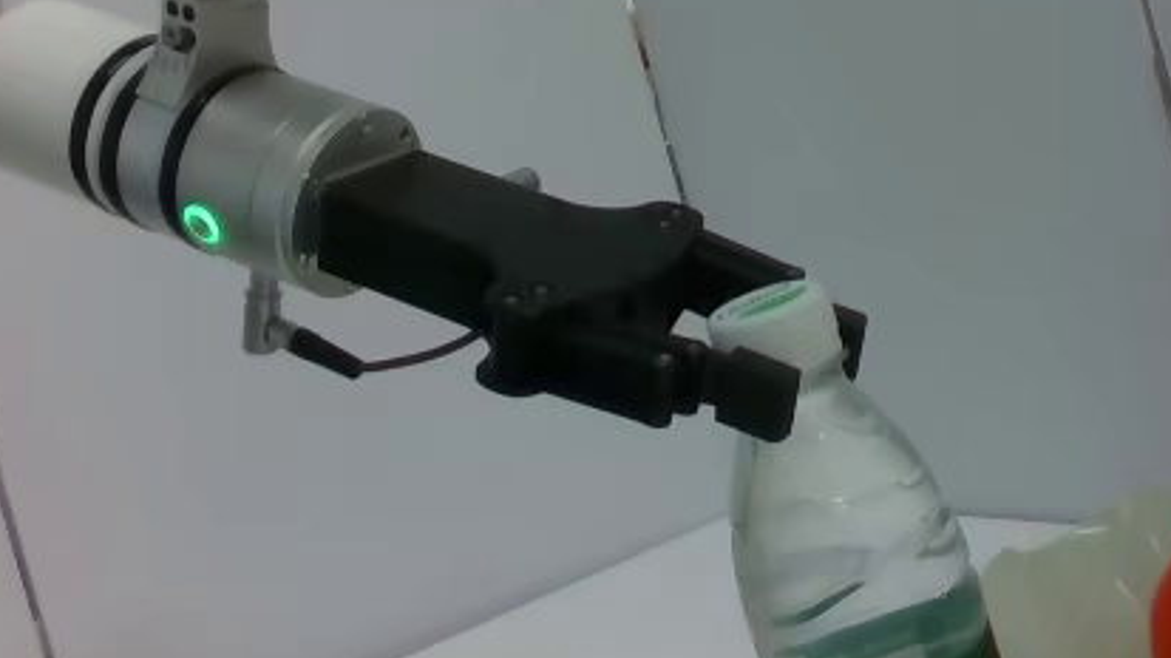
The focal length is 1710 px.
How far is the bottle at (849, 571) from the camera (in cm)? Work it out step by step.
Real size ~ 6.2 cm
Opposite edges: (744, 603), (964, 537)
Size in pixels = sqrt((964 - 744)**2 + (603 - 537)**2) = 230 px
Depth = focal length * real size / size in pixels = 1710 * 6.2 / 230 = 46.1 cm
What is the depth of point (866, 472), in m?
0.450
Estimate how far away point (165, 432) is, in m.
0.883
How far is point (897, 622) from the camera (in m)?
0.441
